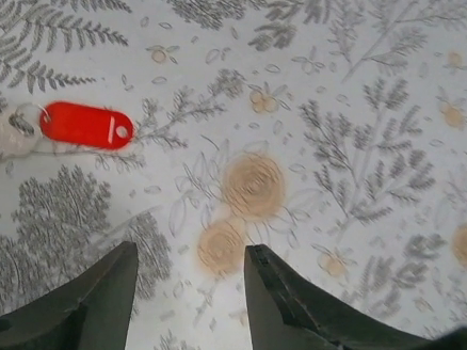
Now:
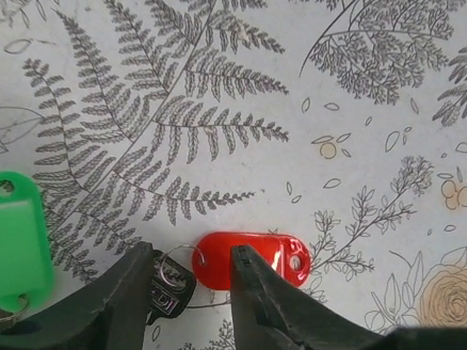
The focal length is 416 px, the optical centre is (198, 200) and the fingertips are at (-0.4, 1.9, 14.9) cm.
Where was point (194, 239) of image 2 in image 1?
[44, 105]
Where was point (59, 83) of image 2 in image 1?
out of view
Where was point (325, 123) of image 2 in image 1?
[159, 36]
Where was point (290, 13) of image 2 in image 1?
out of view
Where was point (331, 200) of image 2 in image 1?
[157, 92]
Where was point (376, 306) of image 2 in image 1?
[186, 174]
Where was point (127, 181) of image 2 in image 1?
out of view
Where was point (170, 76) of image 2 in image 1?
out of view
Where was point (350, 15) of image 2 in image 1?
out of view
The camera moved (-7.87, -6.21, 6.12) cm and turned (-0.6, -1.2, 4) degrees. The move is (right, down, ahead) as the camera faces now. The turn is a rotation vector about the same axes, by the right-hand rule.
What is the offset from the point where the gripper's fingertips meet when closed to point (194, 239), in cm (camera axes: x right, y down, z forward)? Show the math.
In image 1: (44, 105)
Lens distortion: small
Without the rotation = (44, 105) rotated by (0.6, 1.2, -4) degrees = (47, 112)
Shift in x = 47 − 194 = -147 px
Pixels from centre = 47 − 198 = -151 px
Depth = (focal length × move right − pixels from centre × move ahead) ÷ shift = (416 × (-7.87) − (-151) × 6.12) ÷ (-147) = (-3273.92 − (-924.12)) ÷ (-147) = -2349.8 ÷ (-147) = 16.0 cm
Right of the camera = (x − centre x) × depth ÷ focal length = (194 − 198) × 16.0 ÷ 416 = -0.2 cm
Down from the camera = (y − centre y) × depth ÷ focal length = (239 − 200) × 16.0 ÷ 416 = 1.5 cm
From the fingertips = (right, down, depth) − fingertips = (-0.2, 1.5, 16.0) − (-0.4, 1.9, 14.9) = (0.2, -0.4, 1.1) cm
Between the fingers? maybe
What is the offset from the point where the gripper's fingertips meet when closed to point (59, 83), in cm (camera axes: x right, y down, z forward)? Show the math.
In image 1: out of view, so can't triangulate
Depth by eye ≈ 15.4 cm
Right of the camera = (x − centre x) × depth ÷ focal length = (59 − 198) × 15.4 ÷ 416 = -5.1 cm
Down from the camera = (y − centre y) × depth ÷ focal length = (83 − 200) × 15.4 ÷ 416 = -4.3 cm
From the fingertips = (right, down, depth) − fingertips = (-5.1, -4.3, 15.4) − (-0.4, 1.9, 14.9) = (-4.7, -6.2, 0.5) cm
Between the fingers? no
